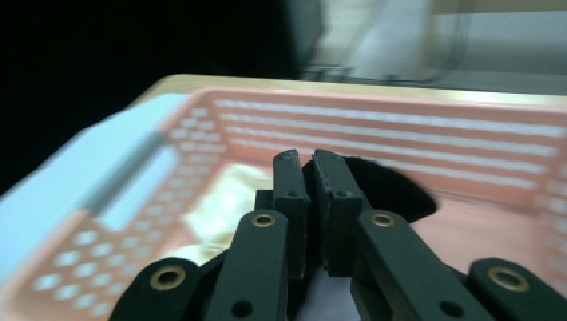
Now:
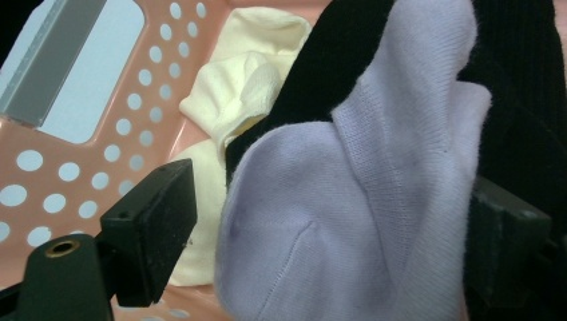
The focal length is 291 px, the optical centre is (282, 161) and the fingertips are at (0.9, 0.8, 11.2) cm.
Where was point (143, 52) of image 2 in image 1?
[170, 180]
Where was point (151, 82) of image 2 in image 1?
[169, 199]
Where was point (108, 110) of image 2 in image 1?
[138, 213]
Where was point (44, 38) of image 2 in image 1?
[123, 162]
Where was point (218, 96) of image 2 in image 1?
[211, 216]
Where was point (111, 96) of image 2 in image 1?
[142, 204]
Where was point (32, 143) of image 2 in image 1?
[92, 228]
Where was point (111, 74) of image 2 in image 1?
[147, 190]
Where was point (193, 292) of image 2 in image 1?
out of view
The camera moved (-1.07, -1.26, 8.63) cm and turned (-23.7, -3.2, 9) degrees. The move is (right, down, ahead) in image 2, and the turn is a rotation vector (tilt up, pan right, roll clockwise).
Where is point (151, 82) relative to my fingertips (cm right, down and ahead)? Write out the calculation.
Same point in image 1: (169, 199)
Lens distortion: small
Corrected for the turn = (169, 199) rotated by (23.7, 3.2, -9) degrees = (183, 94)
Parallax in x = 183 - 151 = 32 px
Pixels from centre = 183 - 282 = -99 px
Depth = (focal length × move right - pixels from centre × move ahead) / parallax = (291 × (-1.07) - (-99) × 8.63) / 32 = (-311.37 - (-854.37)) / 32 = 543 / 32 = 17.0 cm
Right of the camera = (x - centre x) × depth / focal length = (151 - 282) × 17.0 / 291 = -7.7 cm
Down from the camera = (y - centre y) × depth / focal length = (82 - 161) × 17.0 / 291 = -4.6 cm
Offset = (right, down, depth) - fingertips = (-7.7, -4.6, 17.0) - (0.9, 0.8, 11.2) = (-8.6, -5.4, 5.8) cm
Between the fingers? no
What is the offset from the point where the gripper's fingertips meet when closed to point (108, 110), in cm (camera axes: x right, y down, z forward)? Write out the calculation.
Same point in image 1: (138, 213)
Lens distortion: small
Corrected for the turn = (138, 213) rotated by (23.7, 3.2, -9) degrees = (158, 112)
Parallax in x = 158 - 108 = 50 px
Pixels from centre = 158 - 282 = -124 px
Depth = (focal length × move right - pixels from centre × move ahead) / parallax = (291 × (-1.07) - (-124) × 8.63) / 50 = (-311.37 - (-1070.12)) / 50 = 758.75 / 50 = 15.2 cm
Right of the camera = (x - centre x) × depth / focal length = (108 - 282) × 15.2 / 291 = -9.1 cm
Down from the camera = (y - centre y) × depth / focal length = (110 - 161) × 15.2 / 291 = -2.7 cm
Offset = (right, down, depth) - fingertips = (-9.1, -2.7, 15.2) - (0.9, 0.8, 11.2) = (-10.0, -3.5, 4.0) cm
Between the fingers? no
